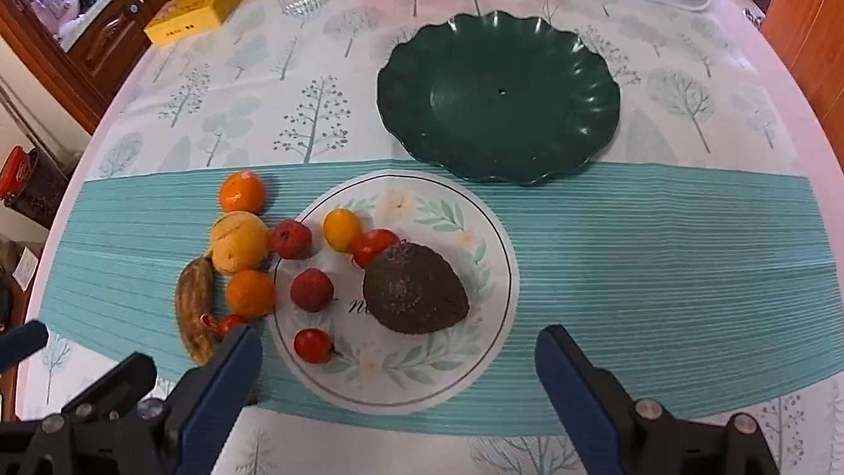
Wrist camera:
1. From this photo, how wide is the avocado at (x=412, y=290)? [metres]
0.062 metres
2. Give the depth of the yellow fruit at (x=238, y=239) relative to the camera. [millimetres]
280 millimetres
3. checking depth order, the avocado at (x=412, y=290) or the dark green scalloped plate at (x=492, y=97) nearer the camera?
The avocado
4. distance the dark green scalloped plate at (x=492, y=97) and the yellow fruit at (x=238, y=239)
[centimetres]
26.7 centimetres
